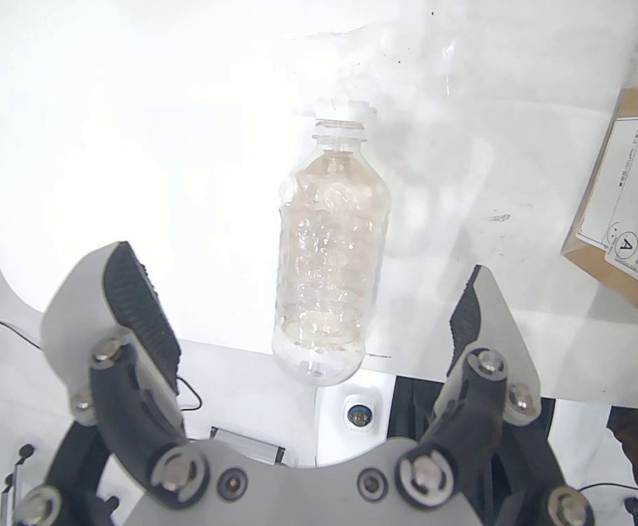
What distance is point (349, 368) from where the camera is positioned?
0.229 metres

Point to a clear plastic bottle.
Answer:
(329, 257)

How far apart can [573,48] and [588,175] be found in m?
0.079

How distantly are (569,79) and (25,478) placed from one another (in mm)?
2399

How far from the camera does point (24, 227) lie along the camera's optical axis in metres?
0.278

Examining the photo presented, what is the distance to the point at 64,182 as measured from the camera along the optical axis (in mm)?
256

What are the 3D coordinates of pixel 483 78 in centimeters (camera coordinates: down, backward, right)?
(-11.2, -19.6, 10.0)

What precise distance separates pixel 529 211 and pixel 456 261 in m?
0.058

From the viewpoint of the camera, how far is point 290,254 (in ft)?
0.656

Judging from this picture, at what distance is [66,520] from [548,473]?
10.2 centimetres

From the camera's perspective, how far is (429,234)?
0.239 metres

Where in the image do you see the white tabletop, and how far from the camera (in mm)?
(120, 58), 213 mm

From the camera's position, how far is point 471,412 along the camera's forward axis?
0.075 metres

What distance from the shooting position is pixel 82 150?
243mm

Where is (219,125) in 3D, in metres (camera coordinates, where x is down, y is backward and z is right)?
(-0.096, -0.225, -0.069)

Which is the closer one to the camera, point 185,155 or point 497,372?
point 497,372

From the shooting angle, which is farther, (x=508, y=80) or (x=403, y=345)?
(x=403, y=345)

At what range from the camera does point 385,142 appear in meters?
0.218

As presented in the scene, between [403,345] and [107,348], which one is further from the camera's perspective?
[403,345]
